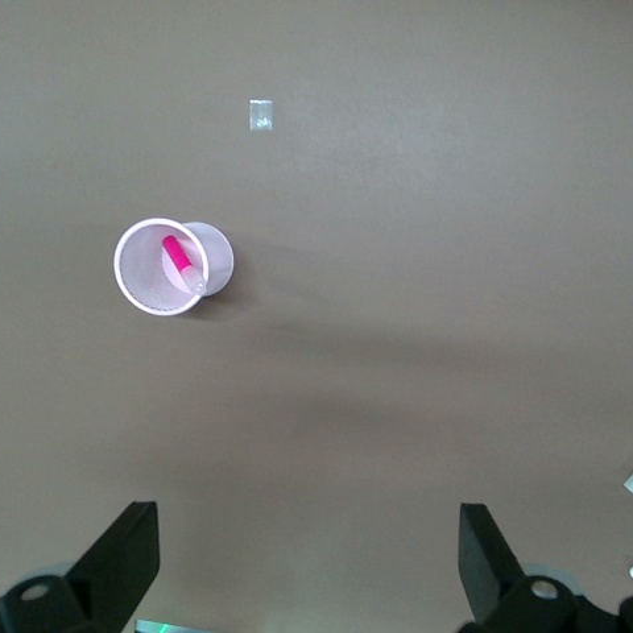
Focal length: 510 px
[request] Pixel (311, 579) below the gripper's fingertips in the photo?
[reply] yes
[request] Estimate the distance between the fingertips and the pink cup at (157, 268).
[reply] about 17.5 inches
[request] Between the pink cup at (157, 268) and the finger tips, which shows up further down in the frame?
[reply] the finger tips
